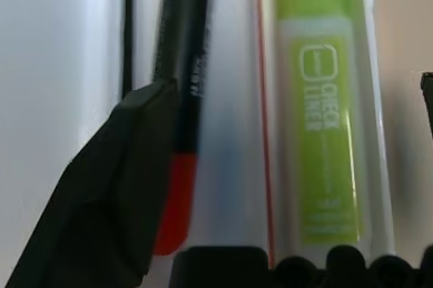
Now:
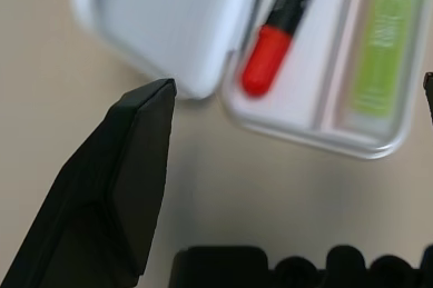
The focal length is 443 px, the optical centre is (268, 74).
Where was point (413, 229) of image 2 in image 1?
out of view
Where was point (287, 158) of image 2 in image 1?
out of view
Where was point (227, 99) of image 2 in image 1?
hidden
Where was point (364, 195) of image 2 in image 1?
out of view
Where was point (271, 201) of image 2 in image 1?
out of view
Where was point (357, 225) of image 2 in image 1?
out of view
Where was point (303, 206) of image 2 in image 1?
out of view
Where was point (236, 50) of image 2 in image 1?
hidden
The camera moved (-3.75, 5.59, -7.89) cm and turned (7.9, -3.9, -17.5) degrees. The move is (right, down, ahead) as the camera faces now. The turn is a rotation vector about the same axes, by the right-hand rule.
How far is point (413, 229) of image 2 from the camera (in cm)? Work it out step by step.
Match in image 1: out of view, so can't triangulate
Estimated depth ≈ 18.7 cm
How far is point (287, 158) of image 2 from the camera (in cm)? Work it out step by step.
Match in image 1: out of view, so can't triangulate
Estimated depth ≈ 20.2 cm
